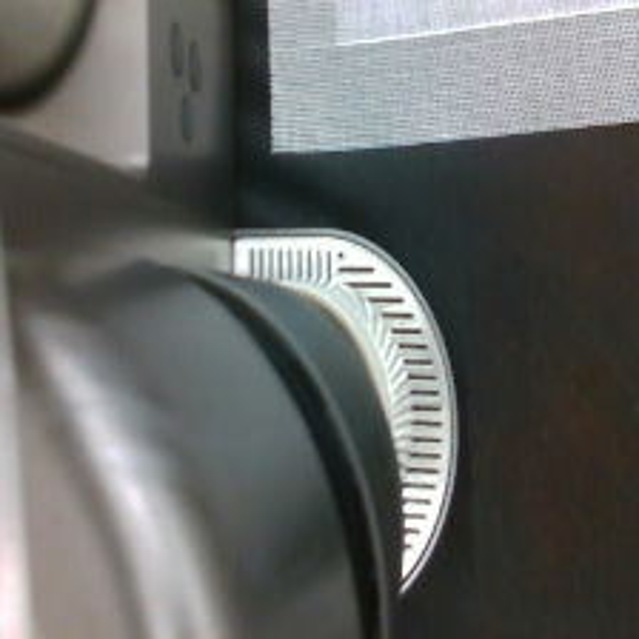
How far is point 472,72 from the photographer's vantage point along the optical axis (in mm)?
403

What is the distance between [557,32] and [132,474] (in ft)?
1.13

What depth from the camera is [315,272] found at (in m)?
0.40

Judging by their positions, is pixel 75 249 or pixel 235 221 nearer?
pixel 75 249

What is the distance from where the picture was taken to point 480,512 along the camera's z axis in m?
0.40

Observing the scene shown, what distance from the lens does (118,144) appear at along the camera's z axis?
11.61 inches

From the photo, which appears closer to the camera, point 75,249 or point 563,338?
point 75,249

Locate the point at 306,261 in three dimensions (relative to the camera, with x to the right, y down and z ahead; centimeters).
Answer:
(-1.3, -2.2, 39.6)

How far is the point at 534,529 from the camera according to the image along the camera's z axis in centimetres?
39.7

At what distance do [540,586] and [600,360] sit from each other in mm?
90

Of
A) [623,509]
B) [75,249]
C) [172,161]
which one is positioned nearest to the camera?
[75,249]

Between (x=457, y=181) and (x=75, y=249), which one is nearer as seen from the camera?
(x=75, y=249)

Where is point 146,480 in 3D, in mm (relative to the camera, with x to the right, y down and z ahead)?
(-30, 18, 116)

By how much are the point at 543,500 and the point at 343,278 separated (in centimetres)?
14.0

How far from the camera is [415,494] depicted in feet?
1.26

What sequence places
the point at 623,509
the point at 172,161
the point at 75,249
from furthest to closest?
the point at 623,509
the point at 172,161
the point at 75,249

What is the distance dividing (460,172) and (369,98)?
6.1 cm

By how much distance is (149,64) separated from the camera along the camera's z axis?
296mm

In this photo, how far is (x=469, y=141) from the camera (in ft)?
1.32

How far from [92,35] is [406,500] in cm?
22.1

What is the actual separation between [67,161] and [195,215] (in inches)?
4.47

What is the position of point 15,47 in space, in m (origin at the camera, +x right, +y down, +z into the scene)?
(-0.125, -0.073, 0.283)

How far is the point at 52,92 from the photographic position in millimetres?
300
